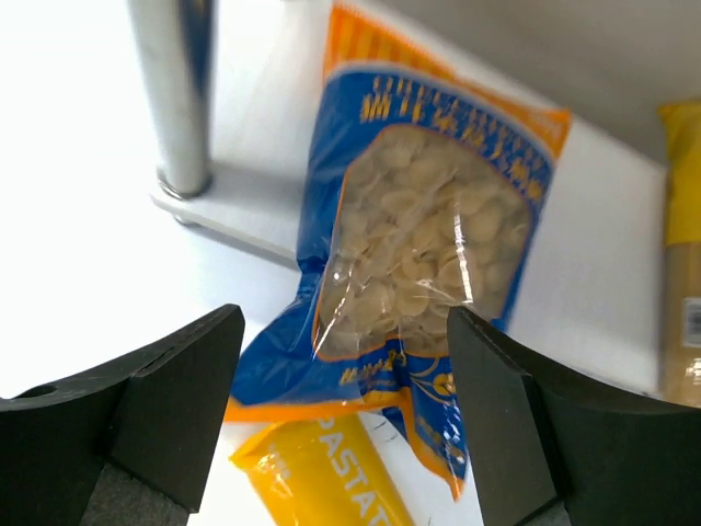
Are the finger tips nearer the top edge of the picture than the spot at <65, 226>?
No.
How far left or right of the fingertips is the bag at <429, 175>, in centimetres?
For the bag at <429, 175>: 4.4 centimetres right.
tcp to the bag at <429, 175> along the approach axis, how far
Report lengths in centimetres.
Still 11.3 centimetres.
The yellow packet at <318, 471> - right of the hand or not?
no
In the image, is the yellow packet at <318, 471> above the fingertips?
No.
